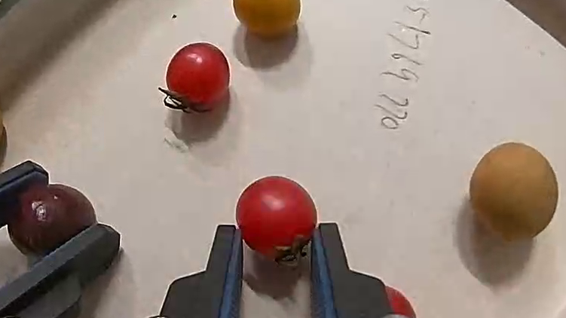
How broad is the red tomato @ (274, 213) (cm)? Answer: 2.1 centimeters
How far back from the lens is the red tomato @ (274, 213) (cm)? Answer: 11.5 centimeters
So how far away from us is the tan fruit @ (512, 186) in this picture (cm)? Answer: 10.7 centimeters
